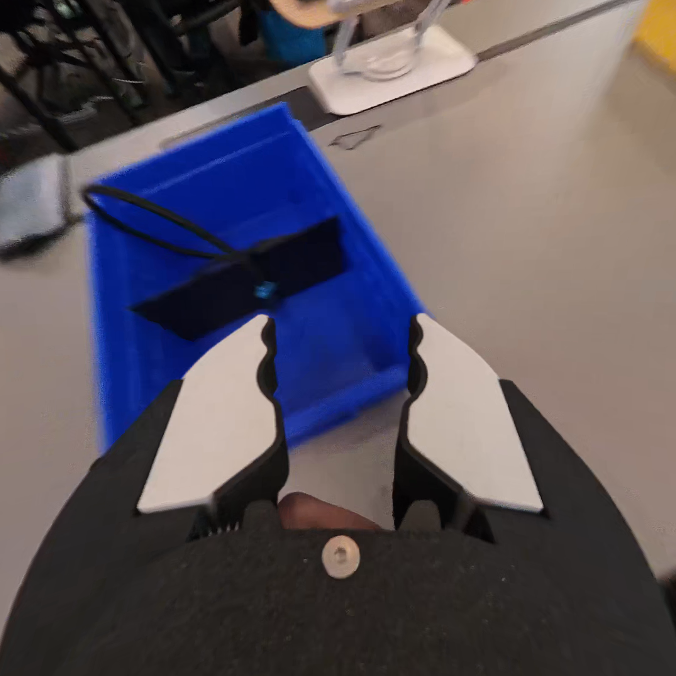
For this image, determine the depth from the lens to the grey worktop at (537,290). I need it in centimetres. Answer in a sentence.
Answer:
The grey worktop at (537,290) appears at a camera distance of 29cm.
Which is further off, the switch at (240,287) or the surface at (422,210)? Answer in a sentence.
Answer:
Comparing the surface at (422,210) and the switch at (240,287), the more distant object is the surface at (422,210).
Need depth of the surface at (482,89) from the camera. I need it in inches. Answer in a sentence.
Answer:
Seen from the camera, the surface at (482,89) lies at a depth of 17in.
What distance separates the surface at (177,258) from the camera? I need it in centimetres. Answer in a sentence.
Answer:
The z-distance from the camera to the surface at (177,258) is 39cm.
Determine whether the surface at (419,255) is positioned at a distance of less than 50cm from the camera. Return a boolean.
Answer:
true
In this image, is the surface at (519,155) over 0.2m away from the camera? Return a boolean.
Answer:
true
